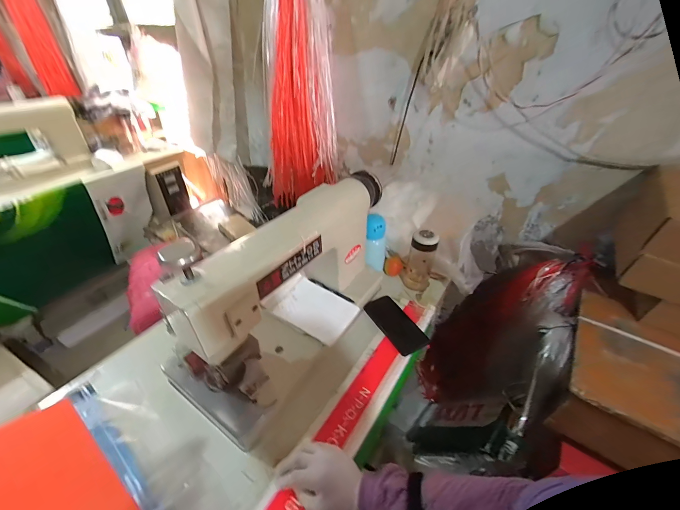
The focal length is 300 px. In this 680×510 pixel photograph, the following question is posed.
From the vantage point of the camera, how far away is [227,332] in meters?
0.46

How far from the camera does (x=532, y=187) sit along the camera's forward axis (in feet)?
2.94

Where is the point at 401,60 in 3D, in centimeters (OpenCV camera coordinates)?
(18.5, -58.3, 89.8)

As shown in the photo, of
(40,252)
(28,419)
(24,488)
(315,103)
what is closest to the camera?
(24,488)

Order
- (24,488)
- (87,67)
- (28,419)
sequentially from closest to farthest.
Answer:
(24,488)
(28,419)
(87,67)

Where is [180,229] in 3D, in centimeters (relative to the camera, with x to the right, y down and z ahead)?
(-79.4, -12.9, 149.3)

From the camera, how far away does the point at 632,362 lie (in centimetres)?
59.4

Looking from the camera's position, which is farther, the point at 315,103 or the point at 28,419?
the point at 315,103

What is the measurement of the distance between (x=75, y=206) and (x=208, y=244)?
0.56 meters

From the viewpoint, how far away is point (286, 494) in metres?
0.47

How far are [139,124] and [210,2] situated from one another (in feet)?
2.32

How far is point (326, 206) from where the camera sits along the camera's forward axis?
0.66m

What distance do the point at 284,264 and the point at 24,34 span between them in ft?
8.22

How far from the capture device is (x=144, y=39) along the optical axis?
151.3 cm

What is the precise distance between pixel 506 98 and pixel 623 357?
0.65 meters

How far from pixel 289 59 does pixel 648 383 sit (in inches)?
47.75

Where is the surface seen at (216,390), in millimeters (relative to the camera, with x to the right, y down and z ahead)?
(-225, 247, 546)

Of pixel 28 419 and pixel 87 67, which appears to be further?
pixel 87 67

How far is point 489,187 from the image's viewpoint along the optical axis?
0.94 meters

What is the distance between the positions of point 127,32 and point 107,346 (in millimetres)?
1554

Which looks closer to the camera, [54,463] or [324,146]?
[54,463]

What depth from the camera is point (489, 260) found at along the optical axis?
104.7cm

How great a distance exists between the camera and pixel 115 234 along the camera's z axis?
1459 millimetres
